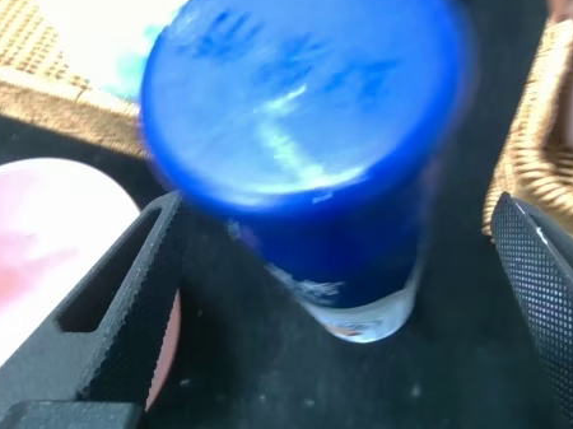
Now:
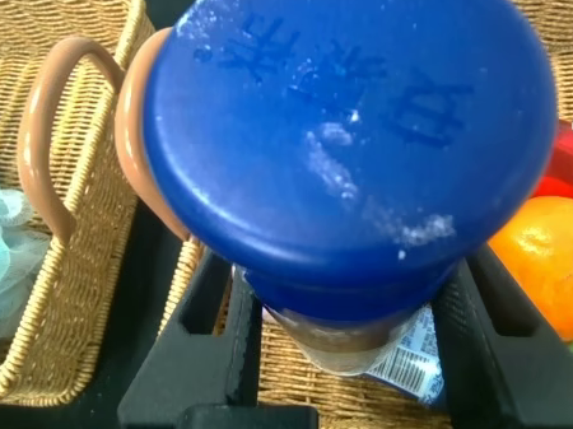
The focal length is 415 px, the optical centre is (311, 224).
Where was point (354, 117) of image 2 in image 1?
moved
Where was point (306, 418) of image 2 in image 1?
on the gripper
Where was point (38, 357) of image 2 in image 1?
hidden
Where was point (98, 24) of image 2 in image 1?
out of view
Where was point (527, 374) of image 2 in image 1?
on the gripper
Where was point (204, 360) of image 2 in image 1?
on the gripper
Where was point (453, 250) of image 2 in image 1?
on the gripper
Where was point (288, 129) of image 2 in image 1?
moved
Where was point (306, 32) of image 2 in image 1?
moved
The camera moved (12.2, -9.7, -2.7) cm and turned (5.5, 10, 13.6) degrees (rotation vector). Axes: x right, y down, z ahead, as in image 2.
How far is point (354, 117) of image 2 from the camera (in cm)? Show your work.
In image 1: it moved, so can't triangulate
Estimated depth ~ 5.3 cm
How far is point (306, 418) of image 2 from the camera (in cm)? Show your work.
In image 1: it moves with the camera, so can't triangulate
Estimated depth ~ 6.2 cm
